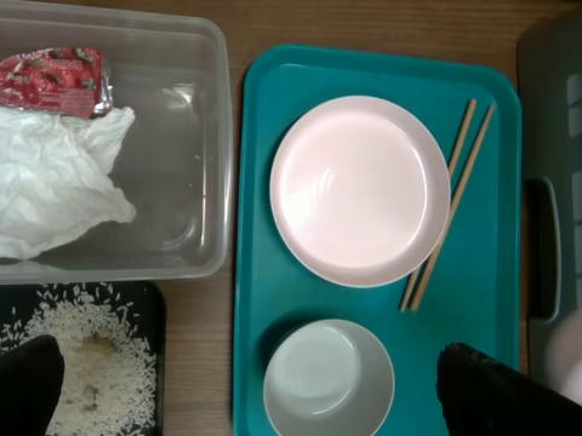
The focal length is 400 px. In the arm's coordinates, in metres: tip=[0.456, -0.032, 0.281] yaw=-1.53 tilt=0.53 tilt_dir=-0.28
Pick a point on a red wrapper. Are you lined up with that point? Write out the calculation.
Red wrapper: at (50, 79)
Where the gripper would land: (201, 278)
Offset right in the image ≈ -0.123 m
Offset up in the image ≈ 0.157 m
Image right, in the arm's axes = (cos(yaw), sin(yaw)) = (cos(-1.53), sin(-1.53)) = (0.041, -0.999)
Image up, in the arm's axes = (-sin(yaw), cos(yaw)) = (0.999, 0.041)
Move = offset right · image right + offset up · image up = -0.123 · (0.041, -0.999) + 0.157 · (0.999, 0.041) = (0.152, 0.129) m
New position = tip + move = (0.456, -0.032) + (0.152, 0.129) = (0.608, 0.097) m
Distance to move = √(0.152² + 0.129²) = 0.199 m
Lined up (within 0.02 m)? 0.199 ≥ 0.02, so no
